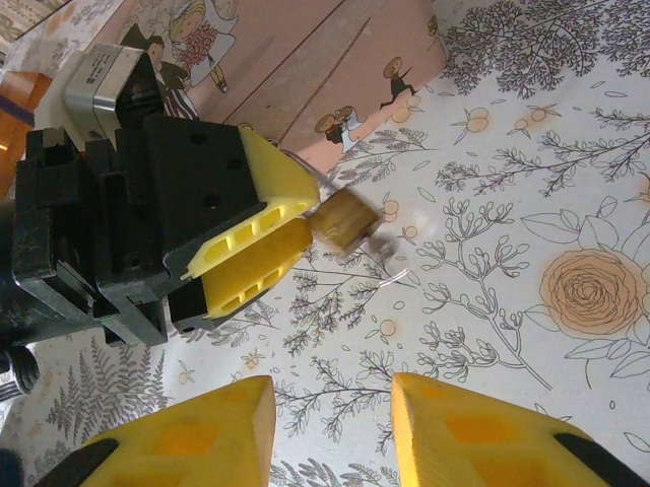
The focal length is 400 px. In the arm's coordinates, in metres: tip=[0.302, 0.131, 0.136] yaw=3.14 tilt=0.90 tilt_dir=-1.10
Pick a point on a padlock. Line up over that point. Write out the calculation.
Padlock: pixel (344, 218)
Where the gripper would land: (456, 383)
Offset right in the picture ≈ -0.029 m
Offset up in the picture ≈ 0.074 m
Picture right, in the arm's axes = (cos(yaw), sin(yaw)) = (cos(3.14), sin(3.14)) = (-1.000, 0.002)
Picture up, in the arm's axes = (-sin(yaw), cos(yaw)) = (-0.002, -1.000)
Move = offset right × picture right + offset up × picture up = -0.029 × (-1.000, 0.002) + 0.074 × (-0.002, -1.000) = (0.029, -0.074) m
Target = tip + move = (0.302, 0.131) + (0.029, -0.074) = (0.331, 0.057) m
Length of the move = √(0.029² + (-0.074)²) = 0.079 m
Lined up before moving (within 0.02 m)? 0.079 ≥ 0.02, so no
